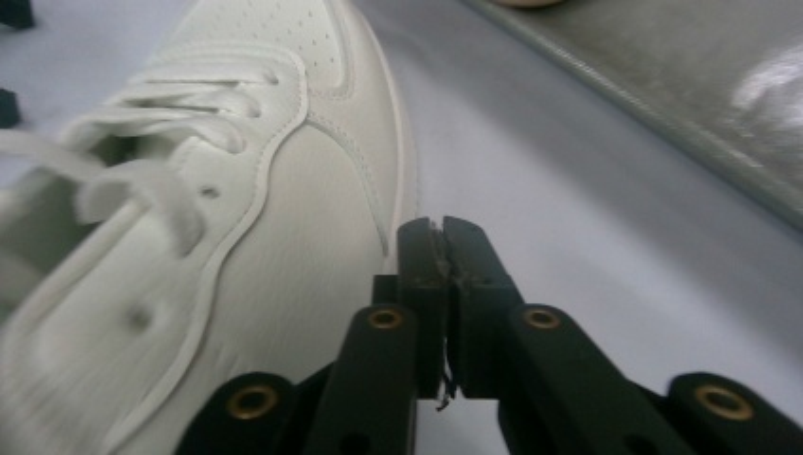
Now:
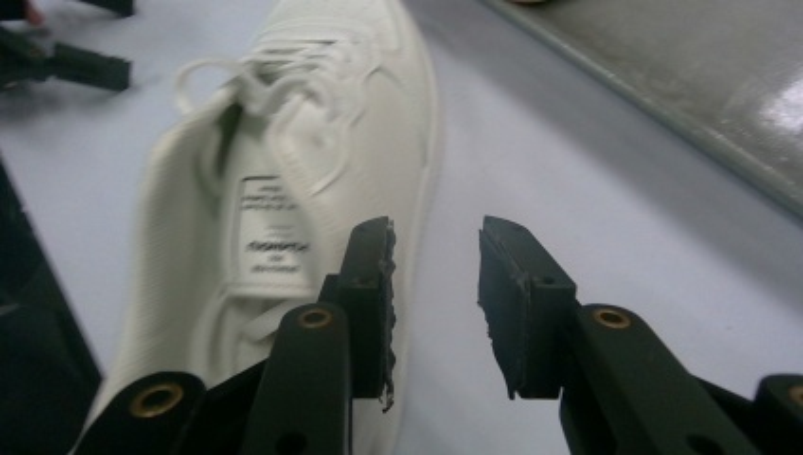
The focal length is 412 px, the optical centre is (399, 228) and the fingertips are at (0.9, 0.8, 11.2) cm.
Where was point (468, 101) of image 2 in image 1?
[450, 139]
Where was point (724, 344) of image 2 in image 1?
out of view
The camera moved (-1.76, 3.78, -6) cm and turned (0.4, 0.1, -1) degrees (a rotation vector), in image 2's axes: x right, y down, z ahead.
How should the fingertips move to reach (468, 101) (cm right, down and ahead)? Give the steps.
In image 1: (450, 139)
Lens distortion: small
Corrected for the turn = (450, 139) rotated by (-0.4, -0.1, 1) degrees = (451, 143)
Shift in y = 143 - 101 = 42 px
Pixels from centre = 143 - 228 = -85 px
Depth = (focal length * move down - pixels from centre * move ahead) / shift = (412 * 3.78 - (-85) * (-6)) / 42 = (1557.36 - 510) / 42 = 1047.36 / 42 = 24.9 cm
Right of the camera = (x - centre x) * depth / focal length = (468 - 399) * 24.9 / 412 = 4.2 cm
Down from the camera = (y - centre y) * depth / focal length = (101 - 228) * 24.9 / 412 = -7.7 cm
Offset = (right, down, depth) - fingertips = (4.2, -7.7, 24.9) - (0.9, 0.8, 11.2) = (3.3, -8.5, 13.7) cm
Between the fingers? no
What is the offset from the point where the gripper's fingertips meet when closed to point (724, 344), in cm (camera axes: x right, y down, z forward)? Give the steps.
In image 1: out of view, so can't triangulate
Estimated depth ~ 17.9 cm
Right of the camera ~ 14.3 cm
Down from the camera ~ 5.1 cm
Offset = (right, down, depth) - fingertips = (14.3, 5.1, 17.9) - (0.9, 0.8, 11.2) = (13.4, 4.3, 6.7) cm
Between the fingers? no
